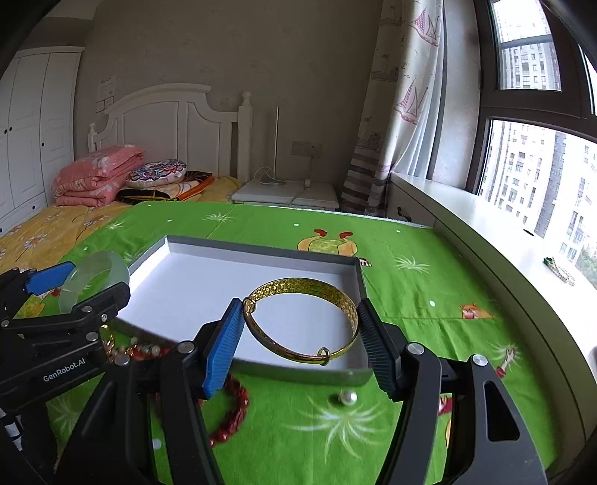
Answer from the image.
Input: Range to the spot at x=481, y=279 (millimetres)? Leave out the unit.
Output: 327
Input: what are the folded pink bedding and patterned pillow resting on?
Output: the bed
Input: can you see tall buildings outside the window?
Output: Yes, there are high-rise buildings outside.
Input: Depth reading at the spot at x=279, y=401 (millimetres)? Leave out the unit.
Output: 161
Input: Quick check: how far is the green cloth seen at x=428, y=298 from the spot at x=279, y=401 (millimetres)? Leave out the unit.
Output: 241
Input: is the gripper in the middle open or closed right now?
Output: It's partly open, with its two fingers apart on either side of the gold bangle.
Input: Need depth of the green cloth seen at x=428, y=298 from the camera. I need it in millimetres. Leave out the unit.
Output: 284
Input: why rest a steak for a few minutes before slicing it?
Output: Resting helps the meat hold on to its juices when you cut it.
